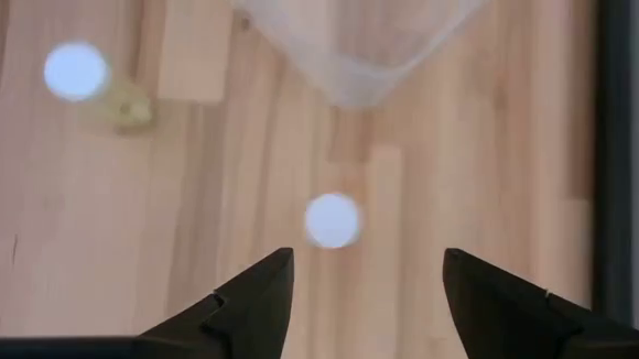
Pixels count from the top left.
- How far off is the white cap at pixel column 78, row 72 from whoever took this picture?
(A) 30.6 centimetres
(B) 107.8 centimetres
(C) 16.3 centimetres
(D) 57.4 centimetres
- C
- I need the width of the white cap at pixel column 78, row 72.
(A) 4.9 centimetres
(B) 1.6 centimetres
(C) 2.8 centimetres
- C
